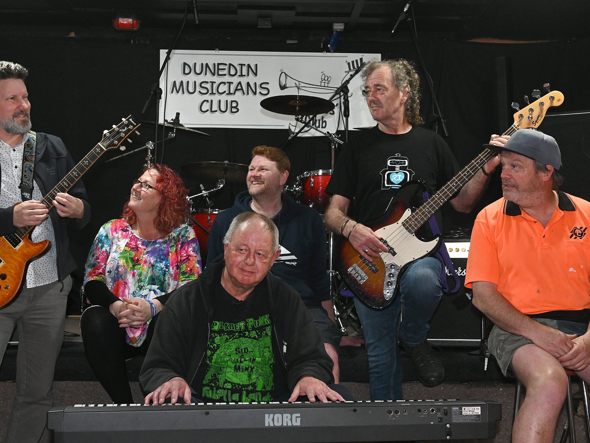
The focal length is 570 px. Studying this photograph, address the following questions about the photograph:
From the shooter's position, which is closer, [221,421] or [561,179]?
[221,421]

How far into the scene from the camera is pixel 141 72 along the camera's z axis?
544cm

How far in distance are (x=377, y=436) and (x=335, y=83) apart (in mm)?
4188

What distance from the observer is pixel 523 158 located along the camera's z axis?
2.63 meters

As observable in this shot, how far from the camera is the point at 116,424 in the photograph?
1.61 meters

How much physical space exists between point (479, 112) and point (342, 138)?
1380 millimetres

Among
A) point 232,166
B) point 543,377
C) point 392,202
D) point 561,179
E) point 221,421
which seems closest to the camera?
point 221,421

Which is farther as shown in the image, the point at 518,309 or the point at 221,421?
the point at 518,309

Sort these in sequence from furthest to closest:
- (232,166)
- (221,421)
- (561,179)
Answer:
(232,166), (561,179), (221,421)

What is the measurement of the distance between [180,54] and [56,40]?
4.13 ft

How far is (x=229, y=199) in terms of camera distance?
5.46 meters

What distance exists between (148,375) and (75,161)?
3.82 meters

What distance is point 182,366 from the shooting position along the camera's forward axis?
2.30 m

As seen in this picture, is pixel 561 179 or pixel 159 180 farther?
pixel 159 180

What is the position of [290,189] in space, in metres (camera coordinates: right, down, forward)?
(-0.04, -0.26, 4.73)

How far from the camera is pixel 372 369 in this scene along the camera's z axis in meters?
3.10

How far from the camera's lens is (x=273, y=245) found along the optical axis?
244 cm

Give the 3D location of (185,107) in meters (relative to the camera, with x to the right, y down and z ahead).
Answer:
(-1.02, -1.06, 5.29)

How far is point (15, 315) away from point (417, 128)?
2.47 meters

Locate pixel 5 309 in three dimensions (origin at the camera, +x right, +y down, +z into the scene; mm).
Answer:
(-1469, 447, 2907)

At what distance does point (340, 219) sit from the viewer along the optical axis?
330cm

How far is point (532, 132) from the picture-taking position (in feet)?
8.70

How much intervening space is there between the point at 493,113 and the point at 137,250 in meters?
3.78
